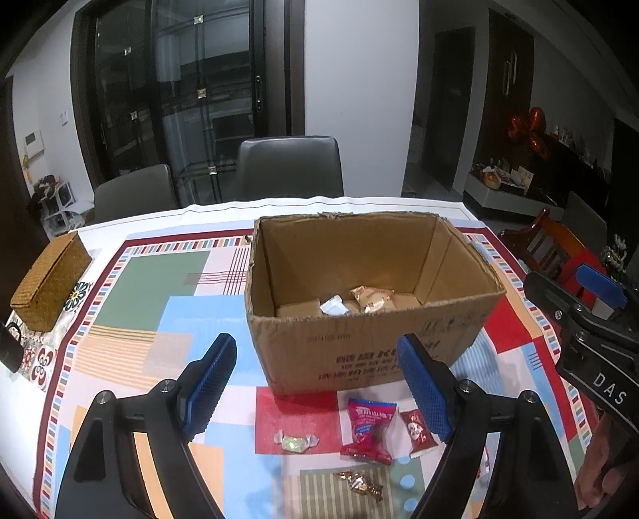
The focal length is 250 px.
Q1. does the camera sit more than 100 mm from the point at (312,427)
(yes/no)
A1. Yes.

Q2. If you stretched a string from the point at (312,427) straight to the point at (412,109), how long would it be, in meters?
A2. 1.424 m.

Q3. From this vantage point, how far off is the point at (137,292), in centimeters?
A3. 37.5 cm.

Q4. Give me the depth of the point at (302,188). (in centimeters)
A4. 82.6 cm.

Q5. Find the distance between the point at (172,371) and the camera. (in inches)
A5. 10.6 in.

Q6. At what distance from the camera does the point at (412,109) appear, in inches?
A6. 41.2 in.

